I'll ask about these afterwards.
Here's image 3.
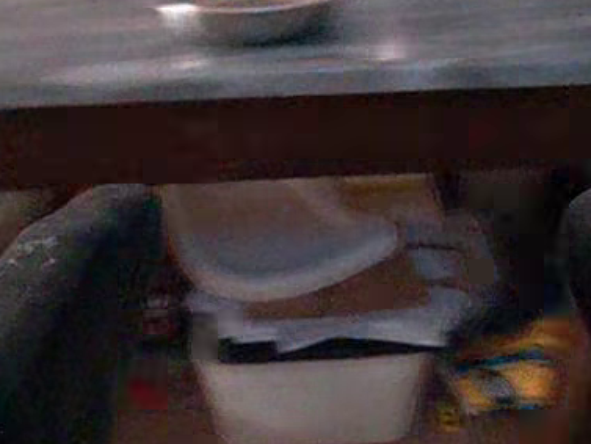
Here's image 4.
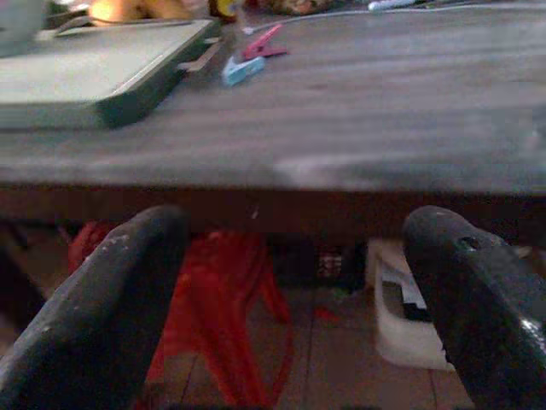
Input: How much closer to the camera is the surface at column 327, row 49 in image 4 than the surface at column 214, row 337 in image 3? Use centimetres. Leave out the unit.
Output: 46.8
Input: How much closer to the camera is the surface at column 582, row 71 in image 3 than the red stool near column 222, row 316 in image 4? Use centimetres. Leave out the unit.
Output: 10.7
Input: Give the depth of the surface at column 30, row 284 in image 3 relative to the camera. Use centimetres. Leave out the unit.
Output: 7.0
